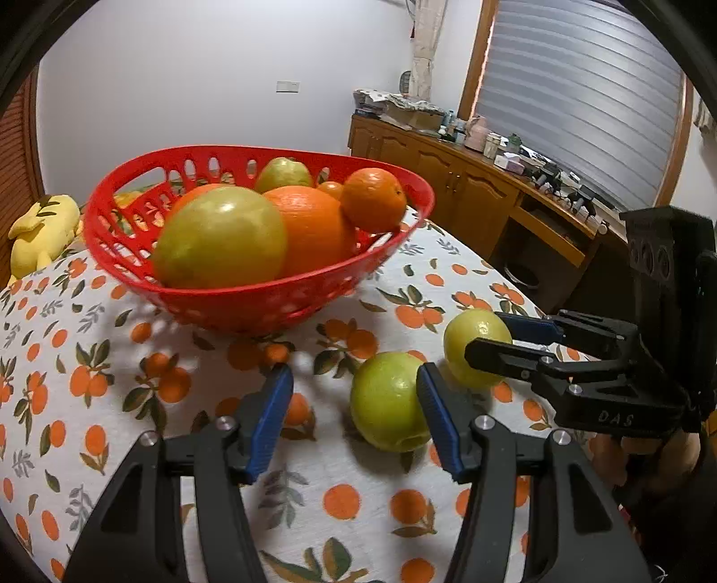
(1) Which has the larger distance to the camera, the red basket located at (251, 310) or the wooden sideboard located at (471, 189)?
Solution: the wooden sideboard
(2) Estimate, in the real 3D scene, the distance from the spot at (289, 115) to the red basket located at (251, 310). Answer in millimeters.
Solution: 2175 mm
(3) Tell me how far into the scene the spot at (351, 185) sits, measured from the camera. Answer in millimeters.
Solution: 168 mm
